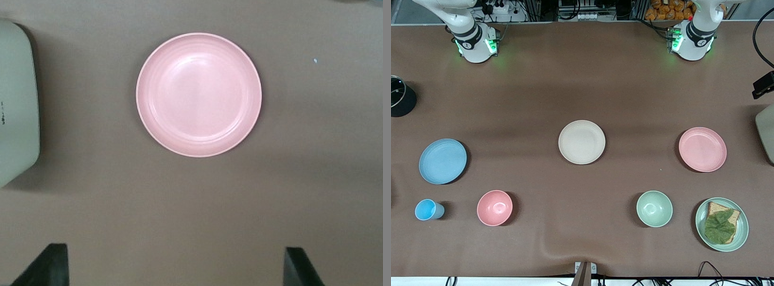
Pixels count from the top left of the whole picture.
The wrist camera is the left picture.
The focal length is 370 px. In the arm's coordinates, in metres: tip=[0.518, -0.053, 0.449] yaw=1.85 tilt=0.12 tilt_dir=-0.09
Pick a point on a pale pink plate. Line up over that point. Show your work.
Pale pink plate: pixel (199, 93)
Where the gripper would land: (205, 112)
Error right in the picture ≈ -0.009 m
Error up in the picture ≈ 0.031 m
Picture right, in the arm's axes = (cos(yaw), sin(yaw)) = (cos(1.85), sin(1.85)) = (-0.276, 0.961)
Picture up, in the arm's axes = (-sin(yaw), cos(yaw)) = (-0.961, -0.276)
Move = error right × picture right + error up × picture up = -0.009 × (-0.276, 0.961) + 0.031 × (-0.961, -0.276) = (-0.027, -0.017) m
Goal = tip + move = (0.518, -0.053) + (-0.027, -0.017) = (0.491, -0.070) m
Length of the move = √((-0.027)² + (-0.017)²) = 0.032 m
Lined up to begin with (within 0.02 m)? 0.032 ≥ 0.02, so no
